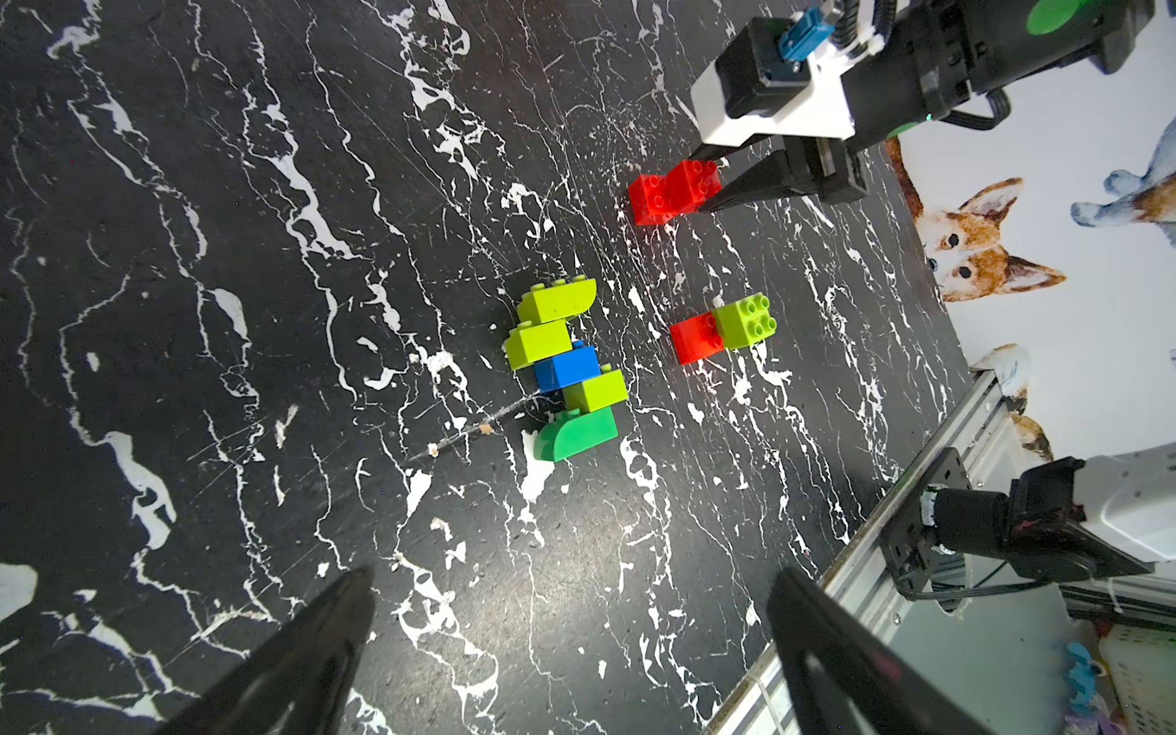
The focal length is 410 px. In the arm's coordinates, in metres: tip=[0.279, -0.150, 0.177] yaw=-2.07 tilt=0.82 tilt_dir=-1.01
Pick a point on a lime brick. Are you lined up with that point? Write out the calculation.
Lime brick: at (721, 328)
Spot straight below the gripper: (442, 512)
Gap right in the image ≈ 0.194 m
Gap up in the image ≈ 0.119 m
Image right, in the arm's axes = (cos(yaw), sin(yaw)) = (cos(-2.07), sin(-2.07)) = (-0.479, -0.878)
Image up, in the arm's axes = (-sin(yaw), cos(yaw)) = (0.878, -0.479)
Move = gap right * image right + gap up * image up = 0.194 * (-0.479, -0.878) + 0.119 * (0.878, -0.479) = (0.012, -0.227) m
Goal = tip + move = (0.279, -0.150) + (0.012, -0.227) = (0.291, -0.377) m
Length of the move = sqrt(0.012^2 + (-0.227)^2) = 0.227 m
Lined up (within 0.02 m)? 0.227 >= 0.02, so no
